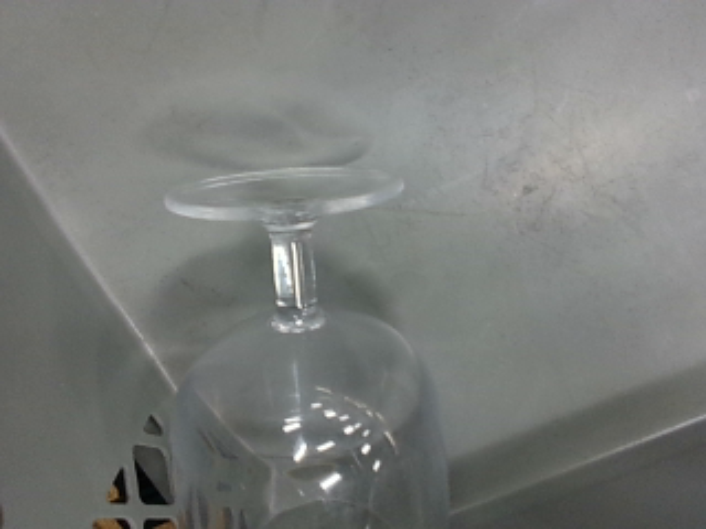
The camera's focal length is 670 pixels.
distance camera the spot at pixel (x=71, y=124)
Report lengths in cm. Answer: 21.9 cm from the camera.
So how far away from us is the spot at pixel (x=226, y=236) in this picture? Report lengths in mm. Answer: 233 mm or so.
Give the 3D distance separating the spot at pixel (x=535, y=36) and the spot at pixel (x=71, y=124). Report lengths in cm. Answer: Somewhere around 15.0 cm.
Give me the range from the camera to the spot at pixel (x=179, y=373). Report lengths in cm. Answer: Depth: 25.3 cm.
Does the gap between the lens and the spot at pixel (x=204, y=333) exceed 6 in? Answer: Yes
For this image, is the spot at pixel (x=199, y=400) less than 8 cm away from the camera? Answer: No
